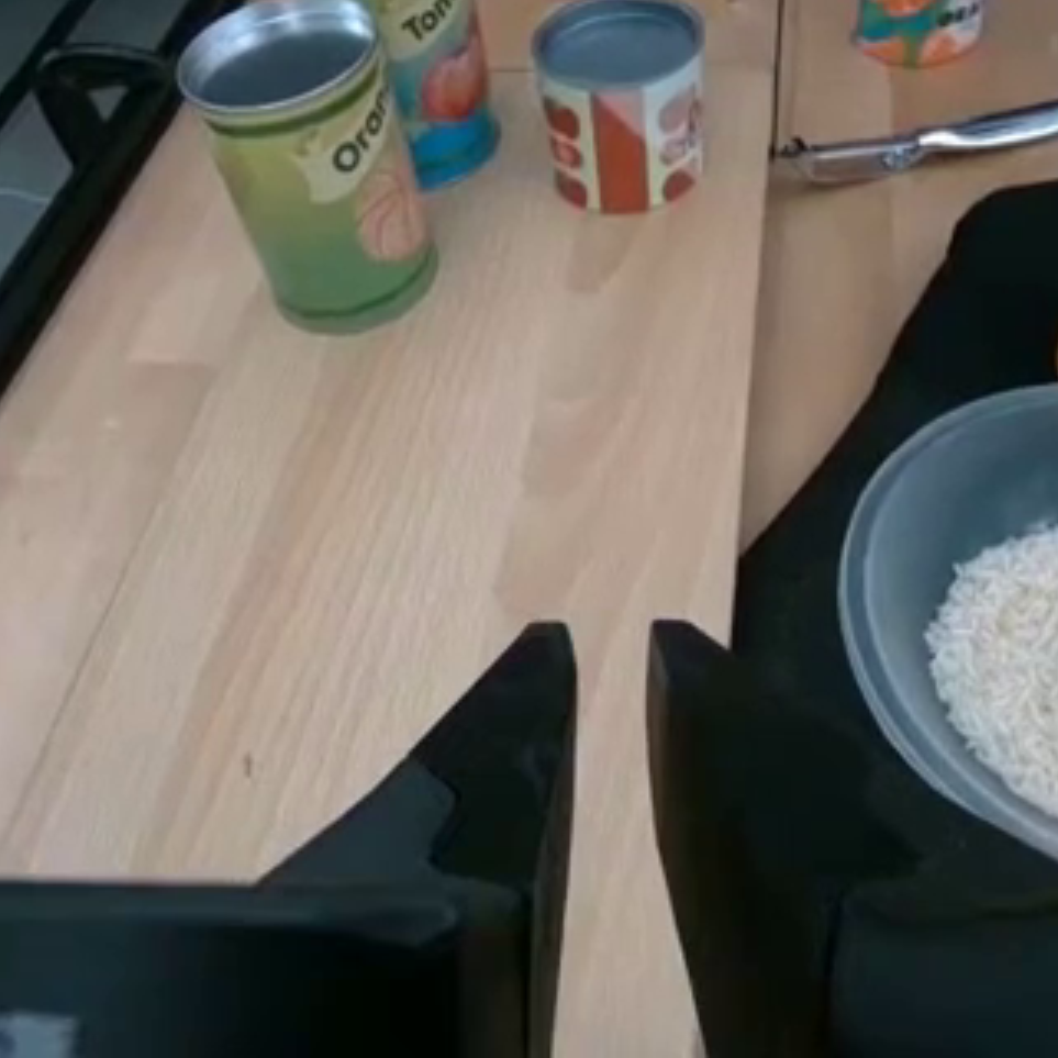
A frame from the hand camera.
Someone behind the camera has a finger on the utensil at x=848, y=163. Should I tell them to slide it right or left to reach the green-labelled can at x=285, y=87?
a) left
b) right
a) left
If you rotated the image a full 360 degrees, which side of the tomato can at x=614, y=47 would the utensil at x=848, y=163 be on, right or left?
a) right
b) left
a) right
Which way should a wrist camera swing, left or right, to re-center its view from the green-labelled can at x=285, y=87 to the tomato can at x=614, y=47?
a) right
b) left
a) right
